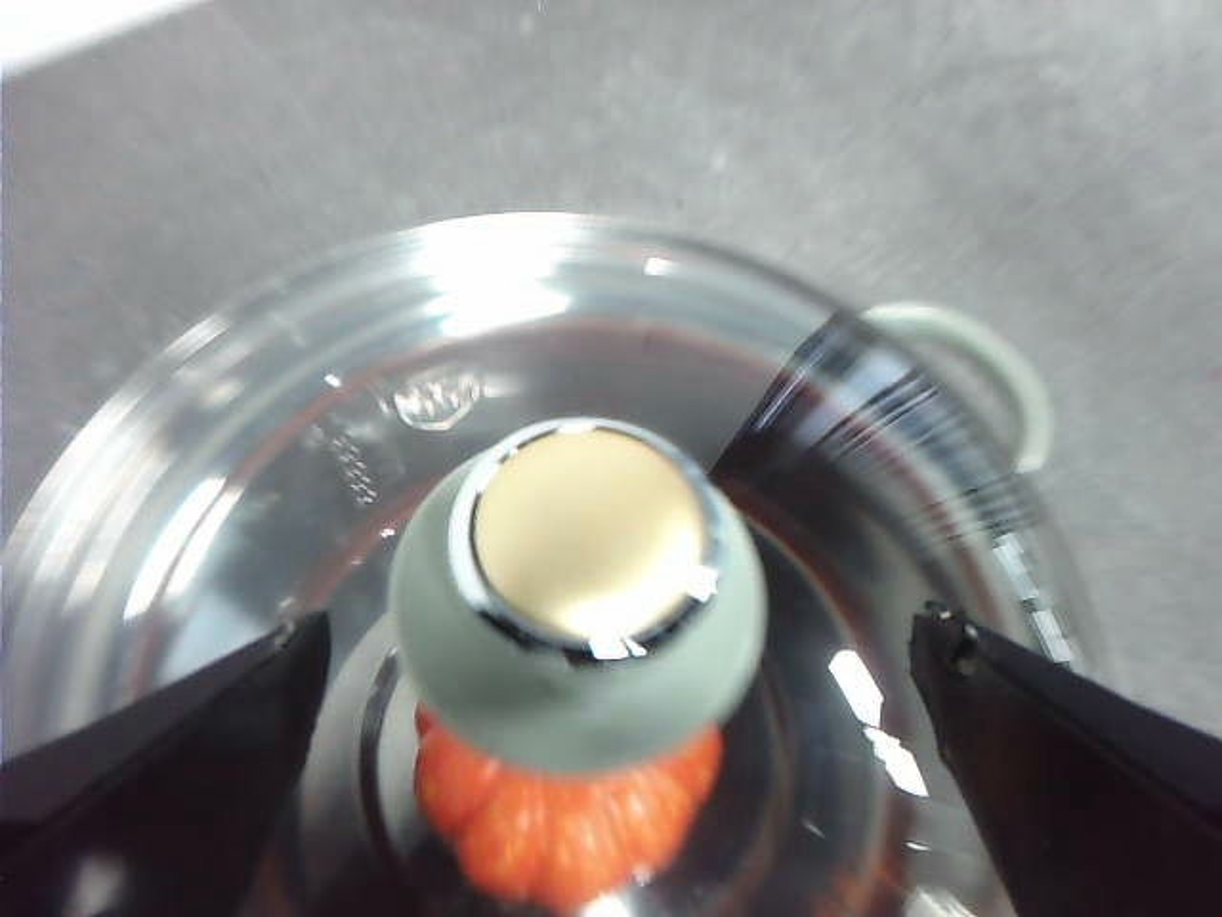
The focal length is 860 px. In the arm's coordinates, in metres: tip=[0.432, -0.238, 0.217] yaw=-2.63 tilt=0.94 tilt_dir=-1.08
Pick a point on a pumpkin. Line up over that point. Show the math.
Pumpkin: at (566, 833)
Where the gripper would land: (621, 678)
Gap right in the picture ≈ -0.011 m
Gap up in the picture ≈ -0.011 m
Picture right, in the arm's axes = (cos(yaw), sin(yaw)) = (cos(-2.63), sin(-2.63)) = (-0.872, -0.490)
Picture up, in the arm's axes = (-sin(yaw), cos(yaw)) = (0.490, -0.872)
Move = gap right · picture right + gap up · picture up = -0.011 · (-0.872, -0.490) + (-0.011) · (0.490, -0.872) = (0.004, 0.015) m
New position = tip + move = (0.432, -0.238) + (0.004, 0.015) = (0.436, -0.223) m
Distance to move = √(0.004² + 0.015²) = 0.016 m
Already lined up (within 0.02 m)? 0.016 < 0.02, so yes
